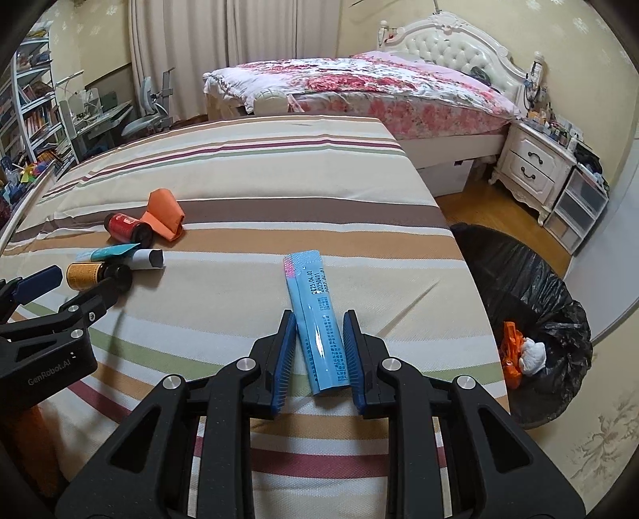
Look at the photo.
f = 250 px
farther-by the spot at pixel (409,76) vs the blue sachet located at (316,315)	0.816 meters
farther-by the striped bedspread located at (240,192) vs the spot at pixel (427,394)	0.147 meters
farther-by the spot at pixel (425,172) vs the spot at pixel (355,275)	0.958 meters
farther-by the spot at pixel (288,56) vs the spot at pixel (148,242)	2.034 meters
